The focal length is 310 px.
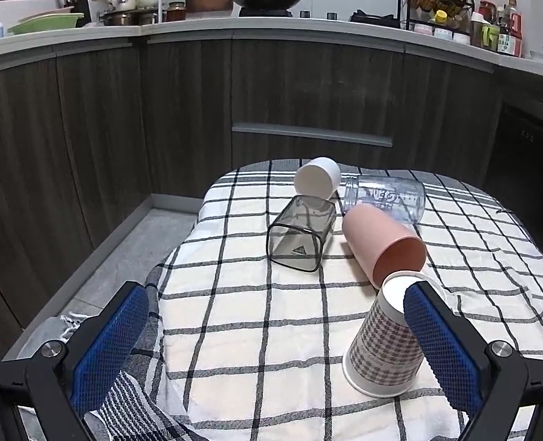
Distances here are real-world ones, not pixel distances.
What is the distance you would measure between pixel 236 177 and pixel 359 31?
2.248 ft

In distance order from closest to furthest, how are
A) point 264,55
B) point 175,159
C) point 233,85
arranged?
point 264,55
point 233,85
point 175,159

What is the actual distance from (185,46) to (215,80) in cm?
17.9

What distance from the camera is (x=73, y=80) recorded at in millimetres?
719

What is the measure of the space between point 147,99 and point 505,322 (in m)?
1.302

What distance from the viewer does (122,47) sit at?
2.965 ft

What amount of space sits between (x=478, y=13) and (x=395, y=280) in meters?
1.525

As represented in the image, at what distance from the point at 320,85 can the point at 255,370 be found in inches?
38.19

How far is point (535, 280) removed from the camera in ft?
1.084

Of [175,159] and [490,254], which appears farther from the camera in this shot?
[175,159]

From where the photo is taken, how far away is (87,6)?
3.463 feet

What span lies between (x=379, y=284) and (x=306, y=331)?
10.5 cm

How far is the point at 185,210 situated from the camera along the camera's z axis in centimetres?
137.7

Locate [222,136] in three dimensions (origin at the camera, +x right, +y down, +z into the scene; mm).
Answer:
(-189, -322, 1157)

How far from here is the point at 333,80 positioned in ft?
3.199

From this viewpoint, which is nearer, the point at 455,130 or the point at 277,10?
the point at 455,130

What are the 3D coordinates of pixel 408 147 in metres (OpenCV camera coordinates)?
(0.508, -0.263, 1.050)

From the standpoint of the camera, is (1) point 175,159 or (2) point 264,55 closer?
(2) point 264,55

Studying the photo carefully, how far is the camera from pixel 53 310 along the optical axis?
2.562 feet

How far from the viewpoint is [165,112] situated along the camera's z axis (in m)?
1.138

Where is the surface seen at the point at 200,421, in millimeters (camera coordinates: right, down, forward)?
(-56, 161, 206)

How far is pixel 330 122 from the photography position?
1060 millimetres

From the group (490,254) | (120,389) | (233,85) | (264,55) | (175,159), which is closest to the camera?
(120,389)
